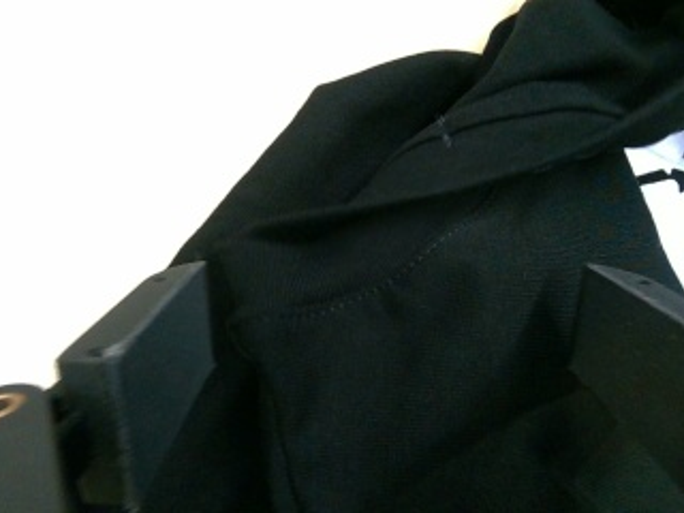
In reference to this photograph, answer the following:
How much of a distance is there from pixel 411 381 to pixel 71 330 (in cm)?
9.1

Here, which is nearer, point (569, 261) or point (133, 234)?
point (569, 261)

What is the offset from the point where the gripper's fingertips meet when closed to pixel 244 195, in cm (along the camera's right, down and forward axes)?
(-3.6, -2.1, 0.2)

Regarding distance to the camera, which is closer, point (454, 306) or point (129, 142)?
point (454, 306)

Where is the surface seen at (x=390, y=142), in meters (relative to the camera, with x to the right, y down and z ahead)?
(0.014, -0.033, 0.133)

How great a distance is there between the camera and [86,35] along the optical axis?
0.553ft

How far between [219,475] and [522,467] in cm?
6.5

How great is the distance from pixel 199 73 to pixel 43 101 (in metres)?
0.052

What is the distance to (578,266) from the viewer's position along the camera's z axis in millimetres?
107

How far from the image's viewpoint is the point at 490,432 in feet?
0.332

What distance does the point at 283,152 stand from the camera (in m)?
0.119

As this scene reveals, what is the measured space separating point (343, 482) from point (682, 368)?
0.209 feet

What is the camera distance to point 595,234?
0.112 meters

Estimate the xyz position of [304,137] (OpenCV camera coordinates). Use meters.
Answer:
(-0.010, -0.031, 0.121)

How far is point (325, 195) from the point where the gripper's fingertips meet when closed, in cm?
2.9

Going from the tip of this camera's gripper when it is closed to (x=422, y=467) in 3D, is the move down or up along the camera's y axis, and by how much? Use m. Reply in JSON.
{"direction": "down", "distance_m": 0.038}

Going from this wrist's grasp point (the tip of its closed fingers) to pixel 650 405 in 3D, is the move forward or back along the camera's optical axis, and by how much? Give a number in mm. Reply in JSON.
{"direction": "back", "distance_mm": 35}

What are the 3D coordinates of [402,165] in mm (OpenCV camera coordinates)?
(16, -24, 124)

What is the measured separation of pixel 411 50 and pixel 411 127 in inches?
3.36

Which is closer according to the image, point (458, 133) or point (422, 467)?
point (422, 467)

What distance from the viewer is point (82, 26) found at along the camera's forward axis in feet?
0.557

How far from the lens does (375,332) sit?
101 mm

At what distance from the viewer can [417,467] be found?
0.315 feet

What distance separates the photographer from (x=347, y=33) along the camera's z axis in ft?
0.654

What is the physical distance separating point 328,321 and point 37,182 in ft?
0.341
